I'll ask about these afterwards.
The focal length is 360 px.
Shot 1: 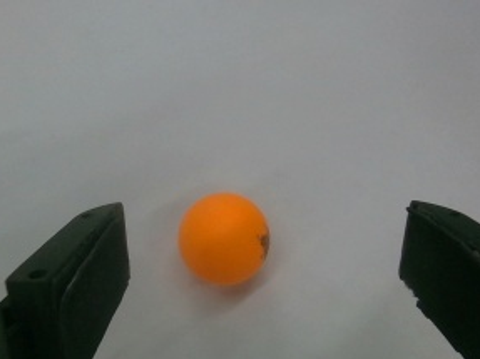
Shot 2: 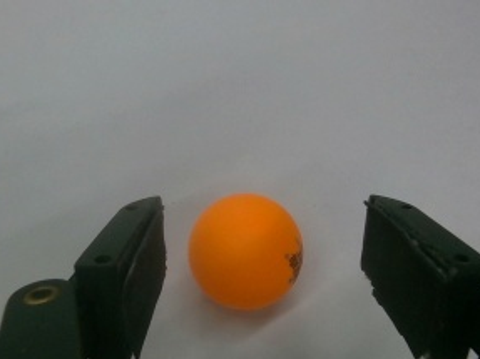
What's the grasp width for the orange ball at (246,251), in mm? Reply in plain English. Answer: Maybe 37 millimetres.
